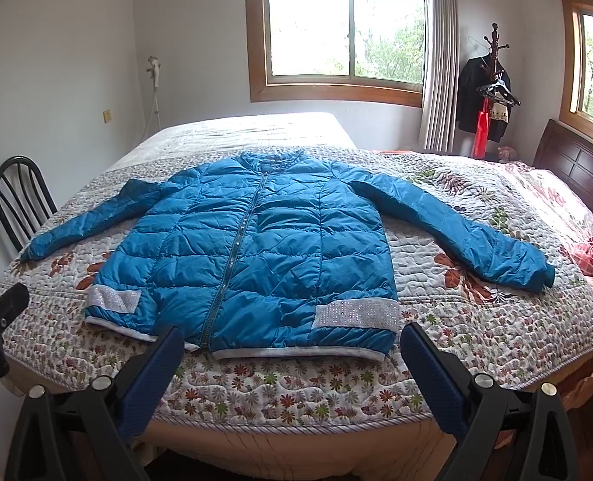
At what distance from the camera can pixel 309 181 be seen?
527mm

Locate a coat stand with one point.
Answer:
(495, 48)

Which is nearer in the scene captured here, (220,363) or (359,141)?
(220,363)

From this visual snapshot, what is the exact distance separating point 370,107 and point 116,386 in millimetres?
2339

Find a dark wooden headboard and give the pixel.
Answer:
(590, 183)

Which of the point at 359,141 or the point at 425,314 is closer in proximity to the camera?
the point at 425,314

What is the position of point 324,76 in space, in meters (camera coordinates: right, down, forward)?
(0.236, -1.364, 1.932)

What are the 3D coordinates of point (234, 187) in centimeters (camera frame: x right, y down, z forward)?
(-12.5, -10.9, 52.9)

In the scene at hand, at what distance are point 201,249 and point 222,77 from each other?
78.82 inches

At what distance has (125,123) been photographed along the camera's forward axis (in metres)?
1.67

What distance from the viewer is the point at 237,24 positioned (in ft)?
5.10

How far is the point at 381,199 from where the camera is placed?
0.48m

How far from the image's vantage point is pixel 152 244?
37.7 cm

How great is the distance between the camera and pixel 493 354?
24.8 cm

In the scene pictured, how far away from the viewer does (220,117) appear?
1994 mm

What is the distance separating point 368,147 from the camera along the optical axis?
218.7 centimetres

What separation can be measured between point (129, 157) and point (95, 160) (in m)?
0.75

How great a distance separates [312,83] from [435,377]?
2.29 meters

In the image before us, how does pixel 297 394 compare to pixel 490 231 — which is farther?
pixel 490 231
